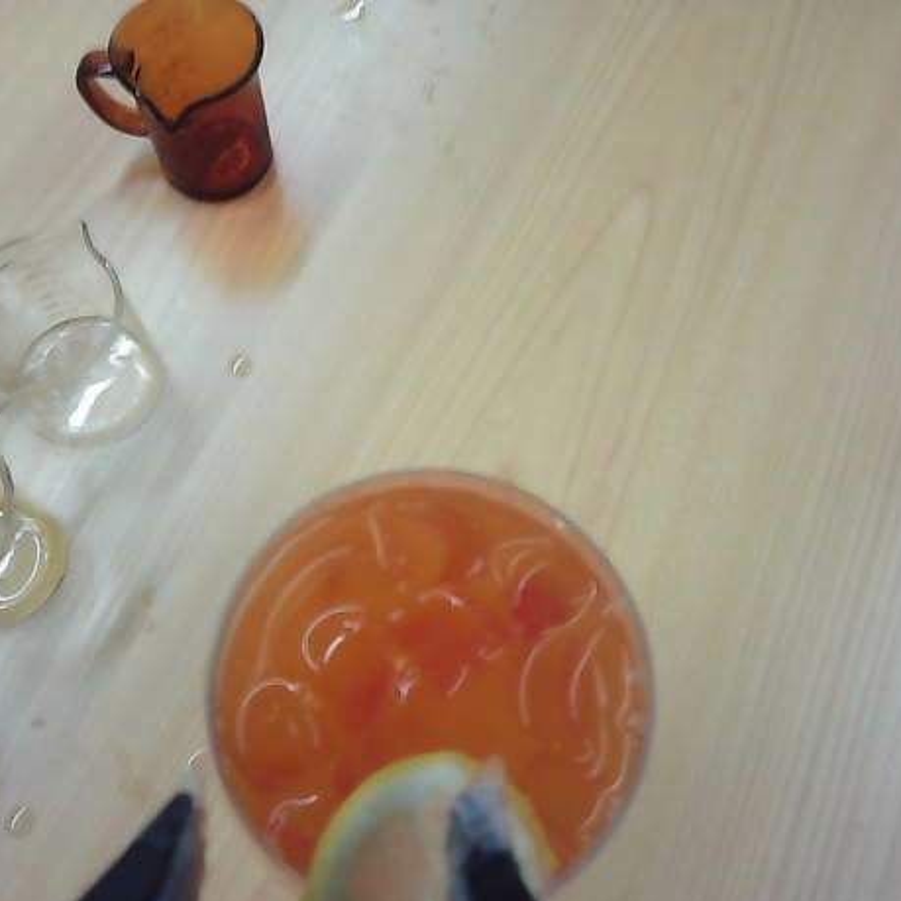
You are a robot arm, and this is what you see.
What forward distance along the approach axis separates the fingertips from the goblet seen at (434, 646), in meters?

0.053 m more.

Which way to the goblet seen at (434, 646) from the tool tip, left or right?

Going by the photo, right.

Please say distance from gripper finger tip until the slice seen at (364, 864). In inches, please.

approx 0.4 in

